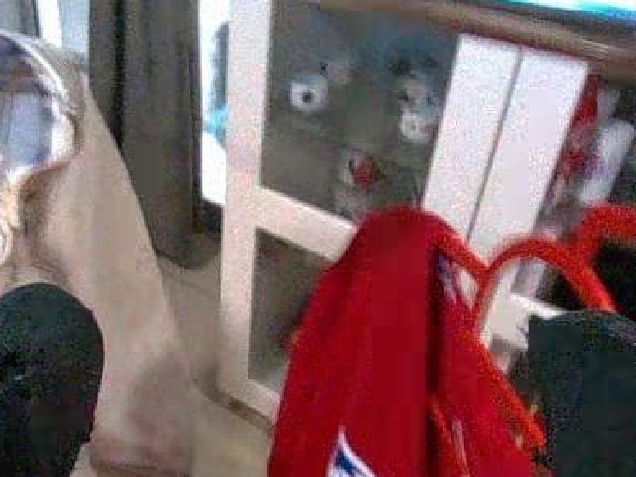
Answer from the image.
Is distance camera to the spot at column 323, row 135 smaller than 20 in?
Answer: no
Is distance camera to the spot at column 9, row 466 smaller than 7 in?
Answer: yes
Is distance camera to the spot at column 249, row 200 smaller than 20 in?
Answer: no
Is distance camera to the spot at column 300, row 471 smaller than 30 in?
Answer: yes
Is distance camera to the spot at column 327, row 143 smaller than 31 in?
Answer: no
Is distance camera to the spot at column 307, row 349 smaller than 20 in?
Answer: yes
